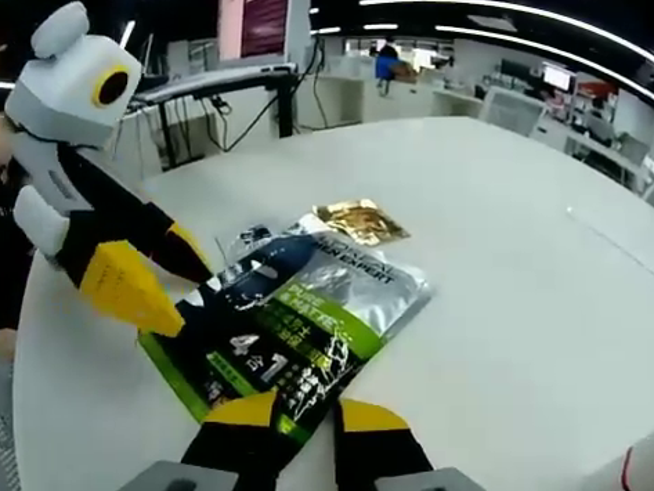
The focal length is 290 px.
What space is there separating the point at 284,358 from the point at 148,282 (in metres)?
0.075

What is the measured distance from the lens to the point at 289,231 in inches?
9.15

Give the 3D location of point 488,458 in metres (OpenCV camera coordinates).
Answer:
(0.074, 0.092, 0.089)

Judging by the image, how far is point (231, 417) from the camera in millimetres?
77

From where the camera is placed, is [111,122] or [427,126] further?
[427,126]

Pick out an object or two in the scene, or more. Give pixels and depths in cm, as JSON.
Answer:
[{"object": "gold sachet", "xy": [361, 219], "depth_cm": 25.6}, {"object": "round white table", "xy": [541, 278], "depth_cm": 19.1}]

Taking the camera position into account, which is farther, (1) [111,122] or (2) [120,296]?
(1) [111,122]

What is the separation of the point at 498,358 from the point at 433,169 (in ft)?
0.983

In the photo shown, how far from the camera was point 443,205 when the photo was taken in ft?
0.937

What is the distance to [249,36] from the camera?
1.617 ft

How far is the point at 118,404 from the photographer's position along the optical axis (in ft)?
0.346

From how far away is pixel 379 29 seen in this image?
420.6cm

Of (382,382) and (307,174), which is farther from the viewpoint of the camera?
(307,174)

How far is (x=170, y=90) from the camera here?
0.347 m

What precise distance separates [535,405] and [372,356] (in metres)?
0.095

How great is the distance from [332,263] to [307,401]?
98 millimetres

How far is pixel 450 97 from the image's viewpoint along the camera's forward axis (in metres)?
2.209

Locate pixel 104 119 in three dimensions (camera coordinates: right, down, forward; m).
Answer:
(-0.135, -0.082, 0.130)
